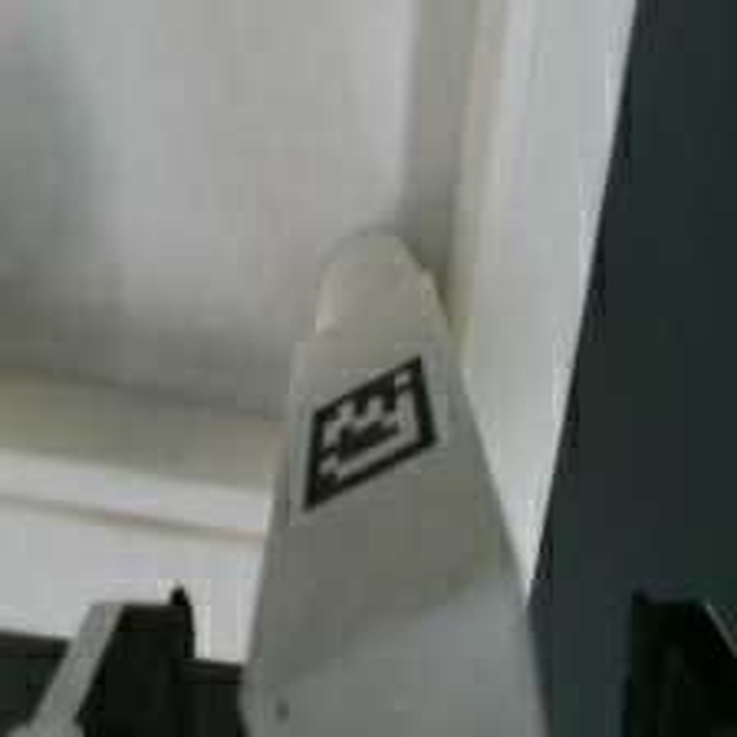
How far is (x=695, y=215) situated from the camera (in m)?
0.155

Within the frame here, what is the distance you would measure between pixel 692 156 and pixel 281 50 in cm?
11.8

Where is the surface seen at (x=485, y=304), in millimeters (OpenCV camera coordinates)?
(27, -8, 125)

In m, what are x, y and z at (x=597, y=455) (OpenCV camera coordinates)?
(0.073, 0.017, 0.170)

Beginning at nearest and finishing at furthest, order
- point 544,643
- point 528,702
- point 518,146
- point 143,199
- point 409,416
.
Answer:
point 528,702 < point 409,416 < point 518,146 < point 143,199 < point 544,643

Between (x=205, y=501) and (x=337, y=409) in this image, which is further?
(x=205, y=501)

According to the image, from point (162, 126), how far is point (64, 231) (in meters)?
0.031

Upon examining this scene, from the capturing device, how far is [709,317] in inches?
6.39

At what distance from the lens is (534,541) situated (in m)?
0.140

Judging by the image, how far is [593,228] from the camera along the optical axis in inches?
4.83

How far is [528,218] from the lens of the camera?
0.397 ft

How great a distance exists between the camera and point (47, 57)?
0.421ft

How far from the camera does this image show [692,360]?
16.5cm

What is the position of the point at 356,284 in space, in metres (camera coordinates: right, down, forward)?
(-0.004, -0.011, 0.133)

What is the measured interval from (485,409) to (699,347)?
3.24 inches

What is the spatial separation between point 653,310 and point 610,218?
2.4 centimetres

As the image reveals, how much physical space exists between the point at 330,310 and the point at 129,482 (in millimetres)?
55

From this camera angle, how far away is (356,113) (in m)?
0.138

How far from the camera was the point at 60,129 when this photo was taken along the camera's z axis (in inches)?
5.21

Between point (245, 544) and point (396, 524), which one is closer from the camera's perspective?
point (396, 524)

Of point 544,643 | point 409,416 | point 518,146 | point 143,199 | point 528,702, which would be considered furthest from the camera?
point 544,643

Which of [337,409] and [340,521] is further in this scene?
[337,409]

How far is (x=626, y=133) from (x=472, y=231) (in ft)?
0.183
